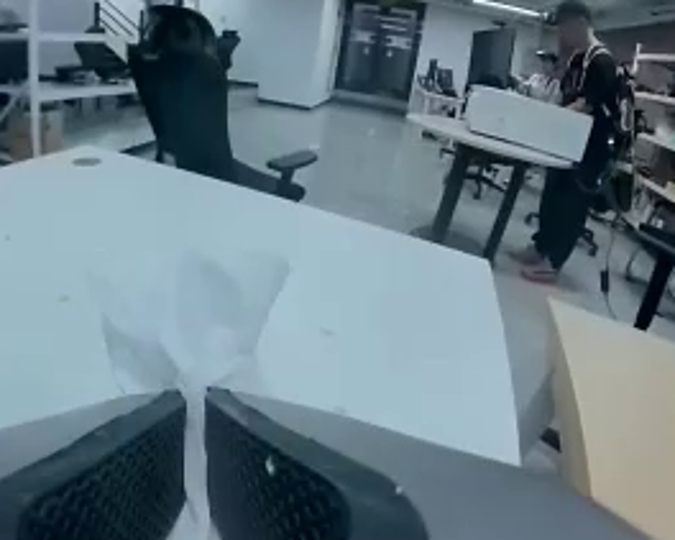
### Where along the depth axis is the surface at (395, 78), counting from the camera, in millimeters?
Approximately 6055 mm

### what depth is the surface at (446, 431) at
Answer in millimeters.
Approximately 319 mm

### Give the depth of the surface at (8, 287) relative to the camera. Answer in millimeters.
Approximately 283 mm

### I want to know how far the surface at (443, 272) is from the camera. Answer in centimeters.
Approximately 55.8 cm

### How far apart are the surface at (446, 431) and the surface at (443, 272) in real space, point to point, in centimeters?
Approximately 27.4 cm

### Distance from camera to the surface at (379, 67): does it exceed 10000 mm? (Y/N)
N

